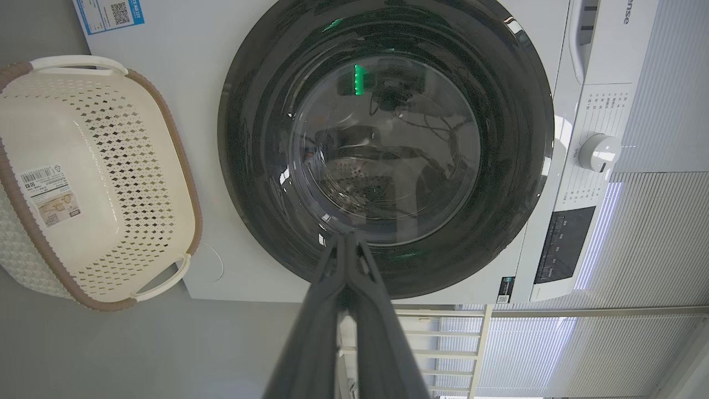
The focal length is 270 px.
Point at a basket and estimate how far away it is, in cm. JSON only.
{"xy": [102, 218], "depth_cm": 42.0}
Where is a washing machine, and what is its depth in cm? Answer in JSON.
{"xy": [378, 115], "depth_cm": 39.0}
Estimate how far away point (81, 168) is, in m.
0.392
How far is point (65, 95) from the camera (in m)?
0.335
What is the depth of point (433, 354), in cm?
152.9
